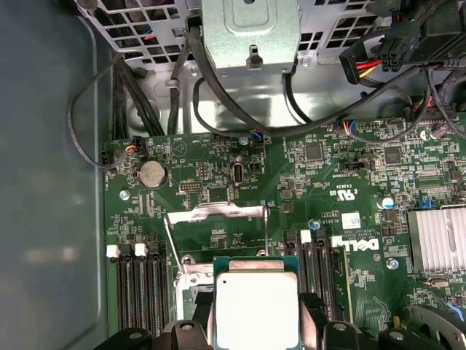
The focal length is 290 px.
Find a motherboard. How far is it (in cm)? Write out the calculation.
Location: (350, 204)
Edge pixels: (106, 234), (460, 223)
Span in pixels = sqrt((460 - 106)**2 + (234 - 223)**2) = 354 px
Physical span ~ 25.7 cm
Depth = focal length * physical span / span in pixels = 290 * 25.7 / 354 = 21.1 cm
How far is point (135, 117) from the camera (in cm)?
24.4
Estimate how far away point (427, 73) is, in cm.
20.7
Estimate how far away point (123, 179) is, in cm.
22.3
